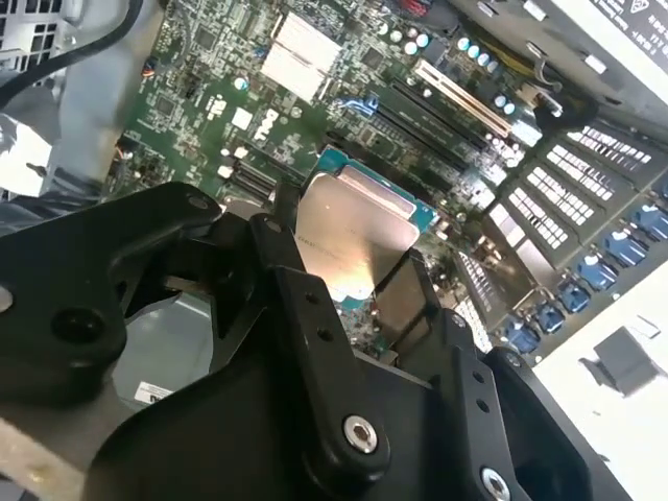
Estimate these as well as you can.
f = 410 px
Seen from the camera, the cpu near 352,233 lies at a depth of 14.1 cm.
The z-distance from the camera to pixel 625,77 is 17.9 cm.
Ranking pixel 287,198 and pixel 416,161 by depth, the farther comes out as pixel 416,161.
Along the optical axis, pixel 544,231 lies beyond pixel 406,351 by 16.0 cm.
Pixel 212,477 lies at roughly 5.5 cm from the camera.
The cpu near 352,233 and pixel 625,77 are 14.6 cm apart.
